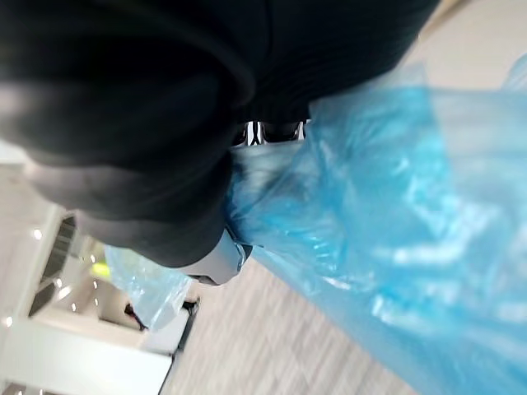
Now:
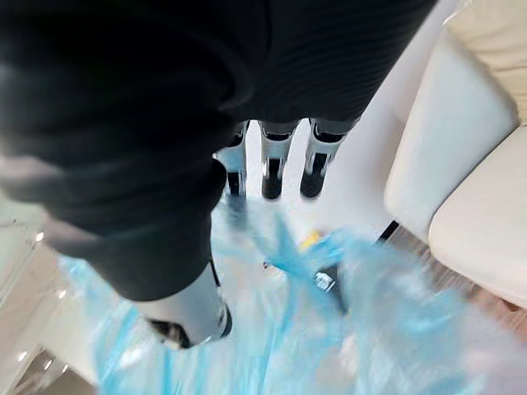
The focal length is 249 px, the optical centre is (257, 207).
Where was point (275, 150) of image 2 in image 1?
moved
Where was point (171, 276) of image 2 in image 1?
on the gripper
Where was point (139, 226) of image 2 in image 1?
on the gripper
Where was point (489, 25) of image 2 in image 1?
out of view
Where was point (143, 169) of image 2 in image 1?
on the gripper
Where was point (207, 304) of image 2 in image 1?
moved
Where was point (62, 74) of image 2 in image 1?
on the gripper
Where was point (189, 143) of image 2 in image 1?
on the gripper
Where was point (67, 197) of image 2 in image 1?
on the gripper
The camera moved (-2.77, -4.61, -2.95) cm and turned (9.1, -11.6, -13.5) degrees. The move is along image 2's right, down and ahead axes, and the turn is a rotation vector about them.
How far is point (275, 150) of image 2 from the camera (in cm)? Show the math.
Same point in image 1: it moved, so can't triangulate
Estimated depth ≈ 16.1 cm
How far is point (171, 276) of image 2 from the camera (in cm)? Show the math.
Same point in image 1: it moves with the camera, so can't triangulate
Estimated depth ≈ 10.4 cm
